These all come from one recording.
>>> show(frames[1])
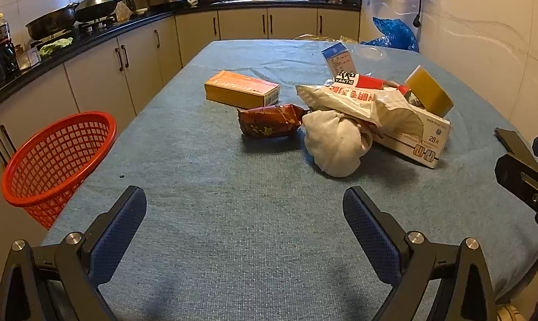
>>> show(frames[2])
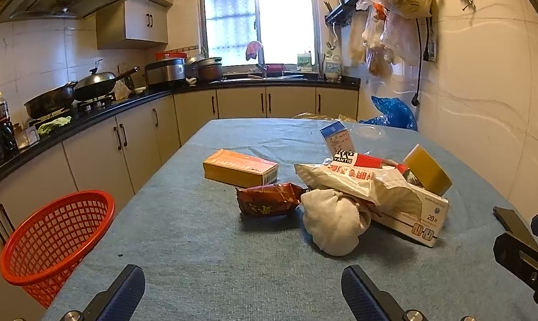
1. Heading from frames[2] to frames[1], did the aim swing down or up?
Down
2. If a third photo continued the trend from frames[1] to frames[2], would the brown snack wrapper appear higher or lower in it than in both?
Lower
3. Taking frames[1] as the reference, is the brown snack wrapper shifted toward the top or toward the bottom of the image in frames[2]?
Toward the bottom
